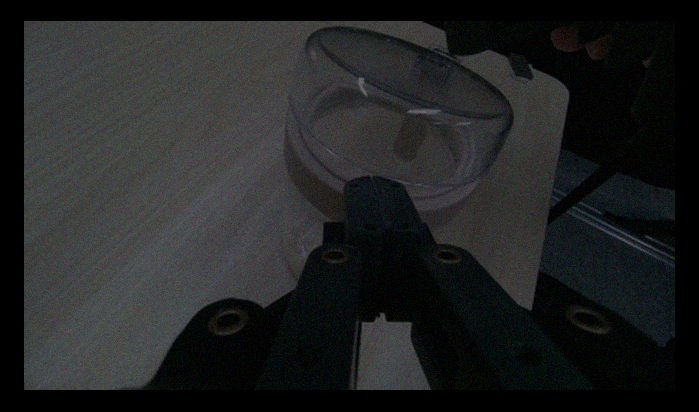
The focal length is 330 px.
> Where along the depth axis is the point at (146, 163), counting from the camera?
About 21.7 centimetres
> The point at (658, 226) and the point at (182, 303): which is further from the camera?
The point at (658, 226)
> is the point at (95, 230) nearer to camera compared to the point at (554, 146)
Yep
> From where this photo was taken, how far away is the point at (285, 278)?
About 18.8 centimetres
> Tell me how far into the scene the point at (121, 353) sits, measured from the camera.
About 15.4 centimetres
